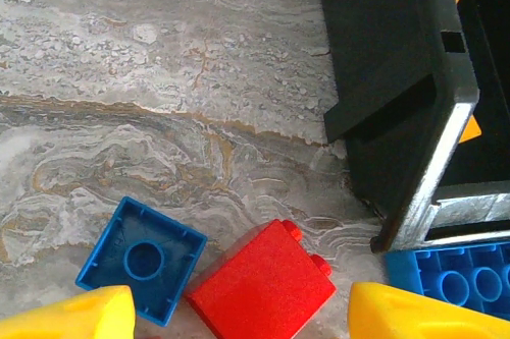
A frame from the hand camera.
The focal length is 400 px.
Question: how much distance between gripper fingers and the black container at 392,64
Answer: Approximately 9.4 cm.

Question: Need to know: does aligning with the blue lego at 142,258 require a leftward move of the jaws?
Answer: yes

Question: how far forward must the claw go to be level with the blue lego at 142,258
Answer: Estimated 4.0 cm.

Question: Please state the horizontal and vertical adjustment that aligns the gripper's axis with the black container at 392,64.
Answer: Go 5.2 cm to the right and 4.2 cm up.

